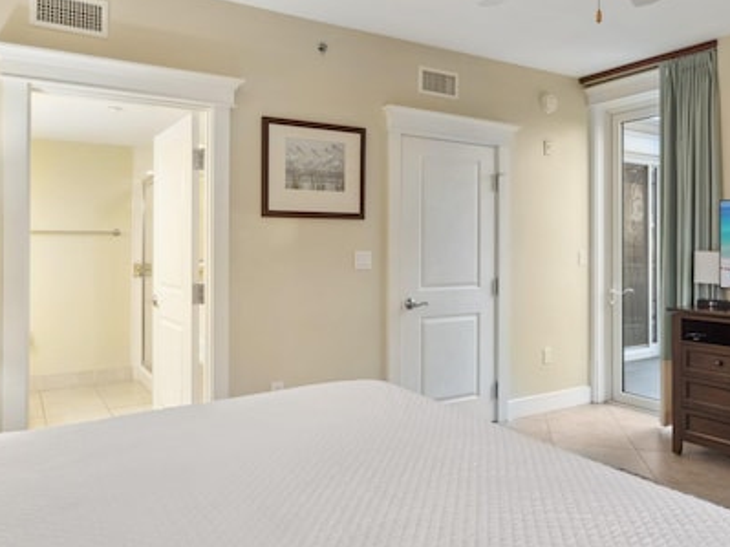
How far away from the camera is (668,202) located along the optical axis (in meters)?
3.90

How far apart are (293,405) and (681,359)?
103 inches

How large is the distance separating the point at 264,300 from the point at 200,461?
5.54 feet

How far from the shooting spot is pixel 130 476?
144 cm

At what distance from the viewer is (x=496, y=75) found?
13.3 ft

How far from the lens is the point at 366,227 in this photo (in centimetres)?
352

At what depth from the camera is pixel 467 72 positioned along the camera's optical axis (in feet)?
12.8

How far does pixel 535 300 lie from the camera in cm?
435

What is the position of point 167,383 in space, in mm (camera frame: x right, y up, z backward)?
(-1227, -674, -3572)

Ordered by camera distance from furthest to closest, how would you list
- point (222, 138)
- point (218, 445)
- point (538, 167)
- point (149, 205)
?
point (149, 205)
point (538, 167)
point (222, 138)
point (218, 445)

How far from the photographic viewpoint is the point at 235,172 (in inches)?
120

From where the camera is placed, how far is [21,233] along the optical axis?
2518 mm

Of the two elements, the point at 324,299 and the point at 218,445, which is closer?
the point at 218,445

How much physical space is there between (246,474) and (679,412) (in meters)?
3.07

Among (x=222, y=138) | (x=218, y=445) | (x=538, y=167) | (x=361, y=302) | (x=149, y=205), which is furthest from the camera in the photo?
(x=149, y=205)

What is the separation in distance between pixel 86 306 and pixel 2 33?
124 inches

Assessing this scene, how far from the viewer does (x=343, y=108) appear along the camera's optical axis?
338 cm

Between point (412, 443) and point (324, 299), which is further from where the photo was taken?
point (324, 299)

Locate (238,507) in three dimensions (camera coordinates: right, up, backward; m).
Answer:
(-0.28, -0.51, -1.28)

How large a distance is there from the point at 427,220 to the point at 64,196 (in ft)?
10.8

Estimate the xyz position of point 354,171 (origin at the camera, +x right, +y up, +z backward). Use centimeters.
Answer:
(-7, 62, -343)

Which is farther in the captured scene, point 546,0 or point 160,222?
point 160,222

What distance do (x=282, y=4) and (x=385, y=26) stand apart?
0.66 metres
